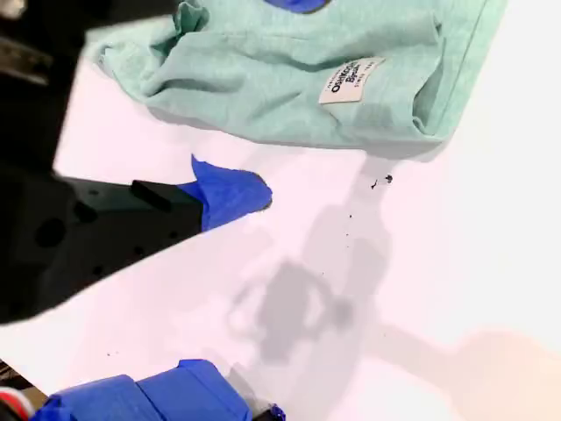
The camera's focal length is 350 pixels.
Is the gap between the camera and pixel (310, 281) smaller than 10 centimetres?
no

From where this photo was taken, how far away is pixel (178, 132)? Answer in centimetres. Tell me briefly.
Pixel (178, 132) lies at roughly 24.1 centimetres from the camera.

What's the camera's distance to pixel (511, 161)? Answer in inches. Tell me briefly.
Pixel (511, 161) lies at roughly 5.2 inches from the camera.

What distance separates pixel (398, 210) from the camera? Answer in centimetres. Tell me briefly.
Relative to the camera, pixel (398, 210) sits at a depth of 15.3 centimetres.

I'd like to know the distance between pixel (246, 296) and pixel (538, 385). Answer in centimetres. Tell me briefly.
The segment joining pixel (246, 296) and pixel (538, 385) has a length of 13.4 centimetres.

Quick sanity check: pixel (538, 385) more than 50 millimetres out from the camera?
yes

